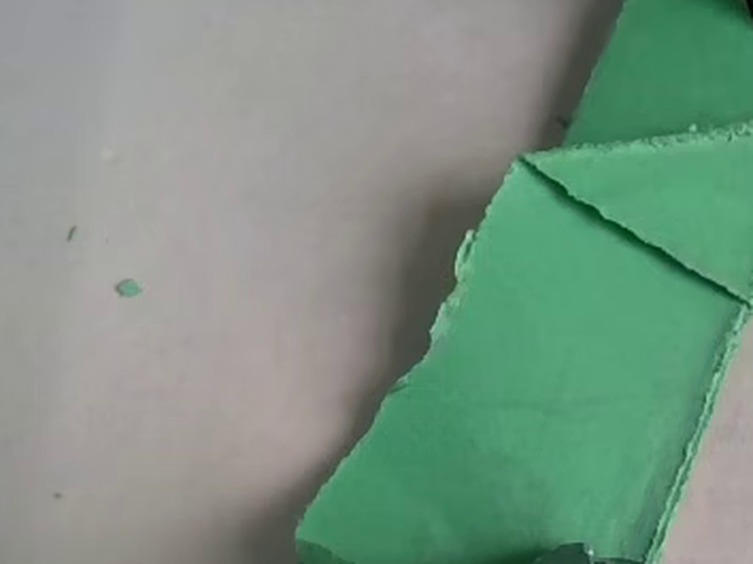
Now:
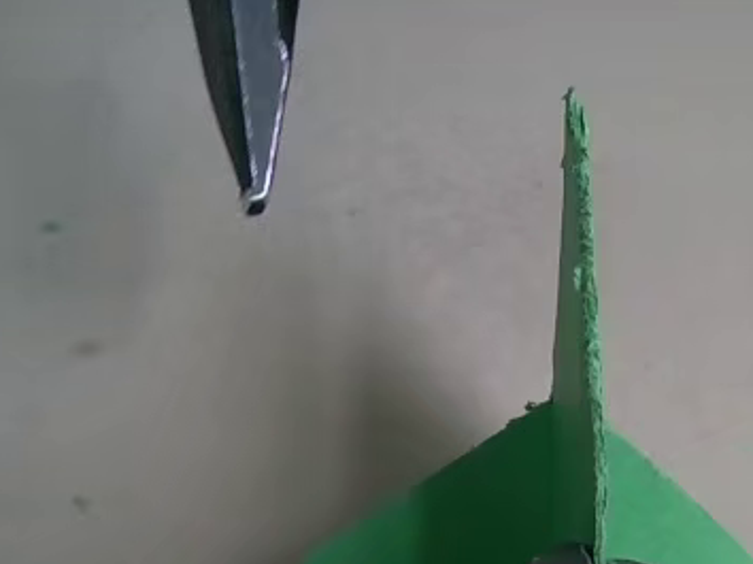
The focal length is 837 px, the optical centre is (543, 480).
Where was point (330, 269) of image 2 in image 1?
out of view
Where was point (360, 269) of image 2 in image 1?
out of view
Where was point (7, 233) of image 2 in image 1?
out of view
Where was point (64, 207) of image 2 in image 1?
out of view
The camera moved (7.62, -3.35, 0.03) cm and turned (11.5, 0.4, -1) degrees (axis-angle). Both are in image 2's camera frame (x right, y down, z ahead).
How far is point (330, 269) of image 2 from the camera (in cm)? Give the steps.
Same point in image 1: out of view, so can't triangulate
Depth by eye ≈ 17.5 cm
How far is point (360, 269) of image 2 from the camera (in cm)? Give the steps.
Same point in image 1: out of view, so can't triangulate
Depth by eye ≈ 17.6 cm
